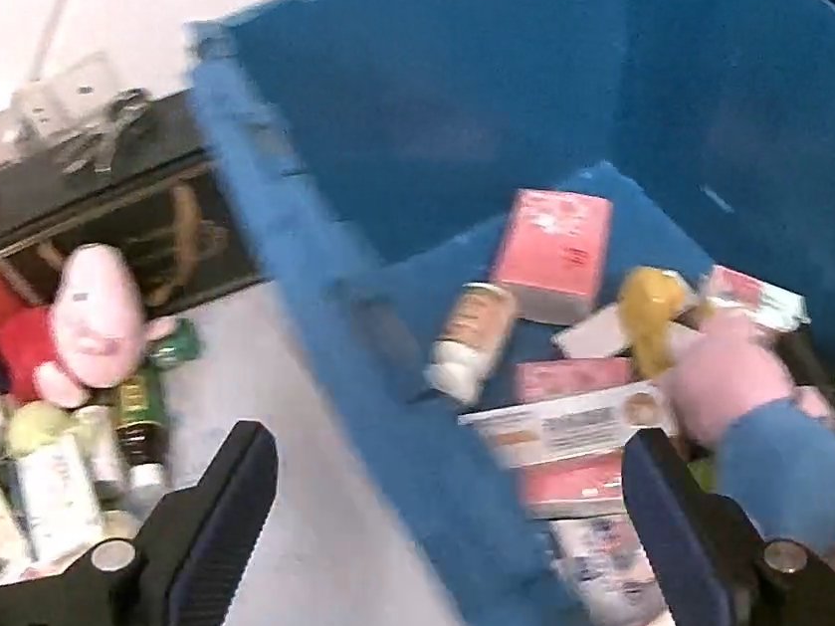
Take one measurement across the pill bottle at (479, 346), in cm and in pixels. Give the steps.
Actual size ≈ 5.0 cm
Opposite edges: (444, 328), (499, 357)
Size in the image = sqrt((499 - 444)^2 + (357 - 328)^2) = 62 px
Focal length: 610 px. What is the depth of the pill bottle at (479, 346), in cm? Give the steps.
Depth = focal length * actual size / size in the image = 610 * 5.0 / 62 = 49.2 cm
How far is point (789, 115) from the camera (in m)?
0.41
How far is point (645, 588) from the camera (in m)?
0.35
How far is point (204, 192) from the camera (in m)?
0.48
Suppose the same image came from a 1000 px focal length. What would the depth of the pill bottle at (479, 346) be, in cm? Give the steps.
Depth = focal length * actual size / size in the image = 1000 * 5.0 / 62 = 80.6 cm
